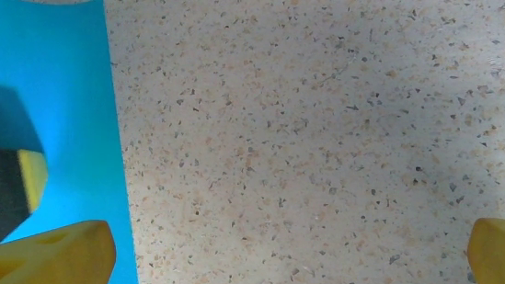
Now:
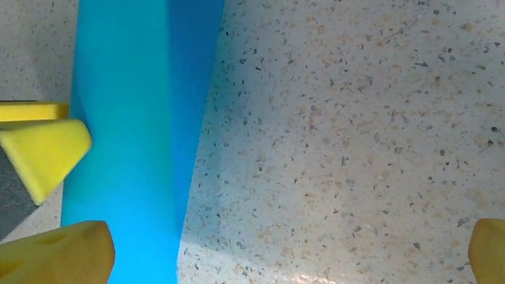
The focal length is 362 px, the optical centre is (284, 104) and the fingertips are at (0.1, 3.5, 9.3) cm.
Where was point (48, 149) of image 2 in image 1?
out of view
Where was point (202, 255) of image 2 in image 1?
out of view
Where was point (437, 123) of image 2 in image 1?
[368, 164]
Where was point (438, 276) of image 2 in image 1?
out of view
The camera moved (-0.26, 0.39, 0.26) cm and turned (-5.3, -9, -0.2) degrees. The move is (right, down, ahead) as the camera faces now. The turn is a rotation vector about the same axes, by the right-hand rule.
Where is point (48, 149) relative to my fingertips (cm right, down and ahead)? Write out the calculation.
In image 1: out of view, so can't triangulate
Depth by eye ≈ 15.4 cm
Right of the camera ≈ -10.2 cm
Down from the camera ≈ 1.9 cm
From the fingertips = (right, down, depth) - fingertips = (-10.2, 1.9, 15.4) - (0.1, 3.5, 9.3) = (-10.3, -1.6, 6.1) cm
Between the fingers? no
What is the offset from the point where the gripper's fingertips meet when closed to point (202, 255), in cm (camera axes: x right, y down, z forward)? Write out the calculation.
In image 1: out of view, so can't triangulate
Depth by eye ≈ 21.1 cm
Right of the camera = (x - centre x) · depth / focal length = (202 - 284) · 21.1 / 362 = -4.8 cm
Down from the camera = (y - centre y) · depth / focal length = (255 - 104) · 21.1 / 362 = 8.8 cm
From the fingertips = (right, down, depth) - fingertips = (-4.8, 8.8, 21.1) - (0.1, 3.5, 9.3) = (-4.9, 5.3, 11.8) cm
Between the fingers? no
